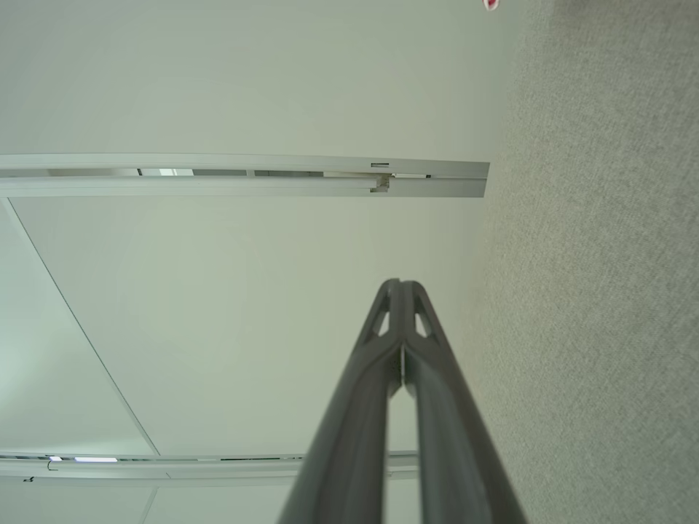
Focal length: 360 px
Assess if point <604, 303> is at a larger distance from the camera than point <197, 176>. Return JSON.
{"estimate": false}
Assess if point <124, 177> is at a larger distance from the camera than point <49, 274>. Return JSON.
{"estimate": false}
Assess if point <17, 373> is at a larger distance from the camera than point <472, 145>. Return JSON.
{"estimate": true}
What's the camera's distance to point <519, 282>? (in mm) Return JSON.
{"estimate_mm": 287}
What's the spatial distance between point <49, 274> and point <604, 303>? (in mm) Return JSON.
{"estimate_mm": 1008}
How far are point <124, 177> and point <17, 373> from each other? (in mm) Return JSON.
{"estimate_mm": 696}
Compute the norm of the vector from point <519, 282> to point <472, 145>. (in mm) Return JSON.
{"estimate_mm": 440}
